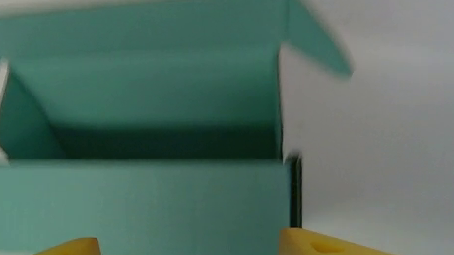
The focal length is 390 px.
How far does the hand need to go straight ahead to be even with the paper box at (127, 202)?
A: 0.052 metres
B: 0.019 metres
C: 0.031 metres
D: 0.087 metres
A
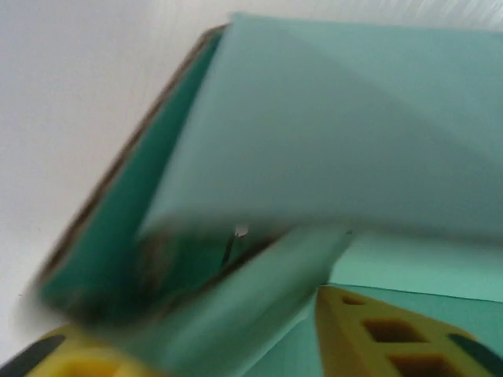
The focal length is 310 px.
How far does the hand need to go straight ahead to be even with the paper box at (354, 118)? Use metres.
0.014 metres
